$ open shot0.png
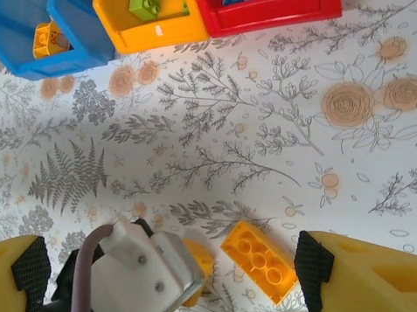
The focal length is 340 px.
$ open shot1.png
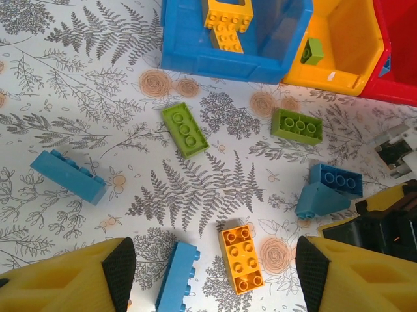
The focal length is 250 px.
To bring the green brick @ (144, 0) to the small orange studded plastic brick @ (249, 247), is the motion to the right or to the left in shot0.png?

right

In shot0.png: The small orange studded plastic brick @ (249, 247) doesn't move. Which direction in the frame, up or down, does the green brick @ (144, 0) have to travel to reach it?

down

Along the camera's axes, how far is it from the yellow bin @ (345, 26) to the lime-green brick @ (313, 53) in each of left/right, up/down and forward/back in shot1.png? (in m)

left by 0.063 meters, down by 0.056 meters, back by 0.032 meters

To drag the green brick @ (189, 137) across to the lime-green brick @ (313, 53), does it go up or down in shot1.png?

up

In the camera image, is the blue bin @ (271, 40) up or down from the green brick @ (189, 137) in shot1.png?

up

